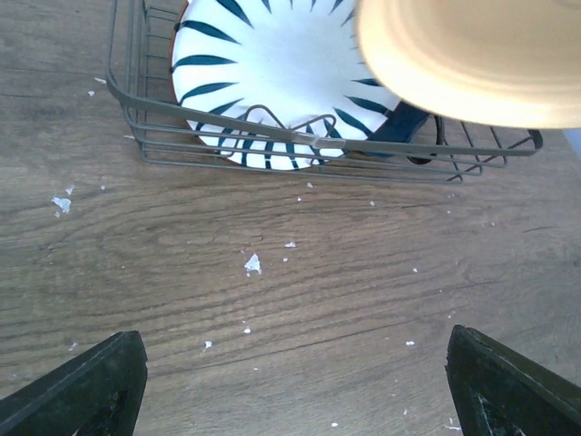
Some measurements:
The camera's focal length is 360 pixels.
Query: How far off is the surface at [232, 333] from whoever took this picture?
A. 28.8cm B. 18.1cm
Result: A. 28.8cm
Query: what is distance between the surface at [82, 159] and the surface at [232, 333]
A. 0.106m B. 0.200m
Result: B. 0.200m
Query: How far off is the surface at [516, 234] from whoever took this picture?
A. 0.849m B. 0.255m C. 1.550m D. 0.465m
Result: D. 0.465m
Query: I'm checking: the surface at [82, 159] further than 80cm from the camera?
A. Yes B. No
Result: B. No
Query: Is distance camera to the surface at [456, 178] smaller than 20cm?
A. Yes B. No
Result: B. No
